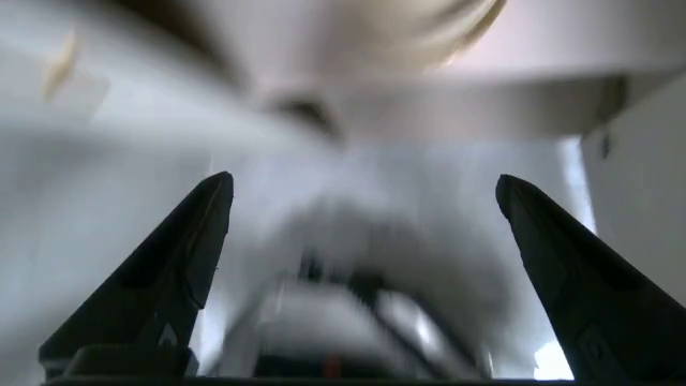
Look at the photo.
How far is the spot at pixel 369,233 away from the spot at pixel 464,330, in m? 0.262 m
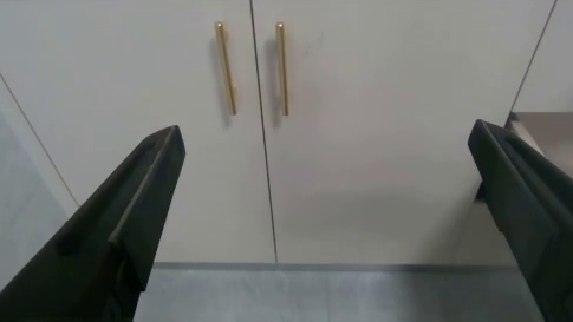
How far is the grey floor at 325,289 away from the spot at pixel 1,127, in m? 0.721 m
